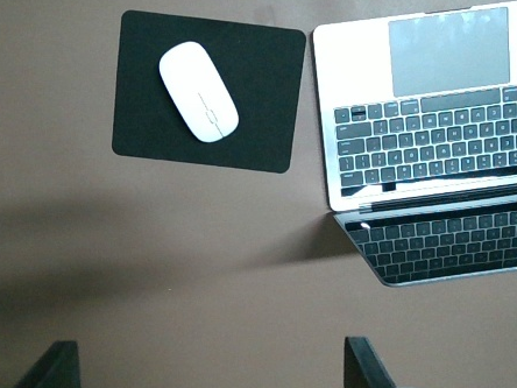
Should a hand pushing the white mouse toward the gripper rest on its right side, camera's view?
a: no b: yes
a

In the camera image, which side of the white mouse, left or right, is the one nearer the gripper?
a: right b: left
a

